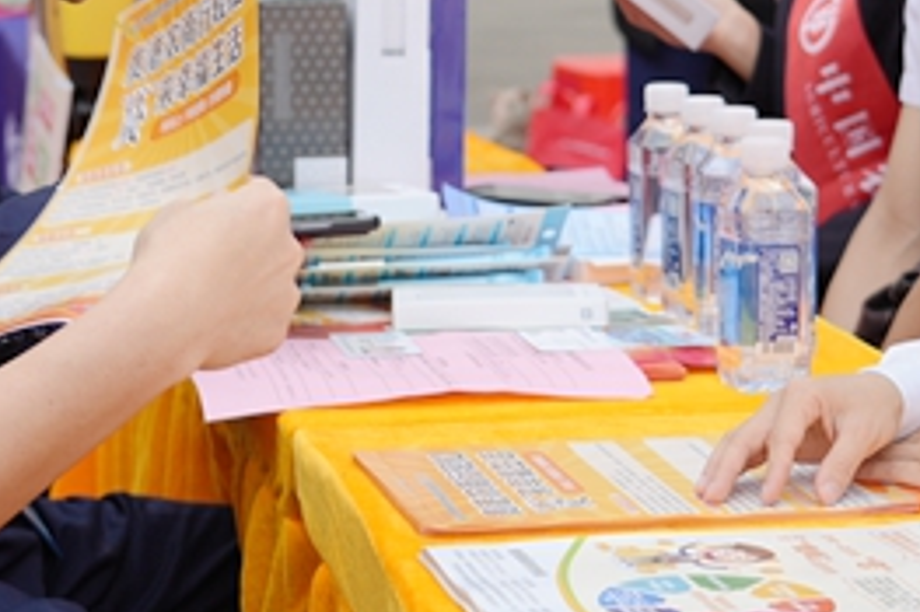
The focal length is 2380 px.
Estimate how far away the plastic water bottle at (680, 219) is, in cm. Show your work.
Opposite edges: (700, 94), (665, 311)
Actual size ≈ 22.7 cm
Size in pixels = √((700 - 665)² + (311 - 94)²) = 220 px
Distance from the camera = focal length × actual size / size in pixels = 2380 × 22.7 / 220 = 245.6 cm
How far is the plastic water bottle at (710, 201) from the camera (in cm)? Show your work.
Opposite edges: (735, 104), (695, 329)
Actual size ≈ 22.4 cm
Size in pixels = √((735 - 695)² + (329 - 104)²) = 229 px
Distance from the camera = focal length × actual size / size in pixels = 2380 × 22.4 / 229 = 232.8 cm
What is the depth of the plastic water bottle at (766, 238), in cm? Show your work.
Opposite edges: (766, 120), (766, 391)
Actual size ≈ 24.6 cm
Size in pixels = 391 - 120 = 271 px
Distance from the camera = focal length × actual size / size in pixels = 2380 × 24.6 / 271 = 216.0 cm
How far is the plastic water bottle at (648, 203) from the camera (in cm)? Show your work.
Opposite edges: (664, 81), (638, 292)
Actual size ≈ 23.0 cm
Size in pixels = √((664 - 638)² + (292 - 81)²) = 213 px
Distance from the camera = focal length × actual size / size in pixels = 2380 × 23.0 / 213 = 257.0 cm
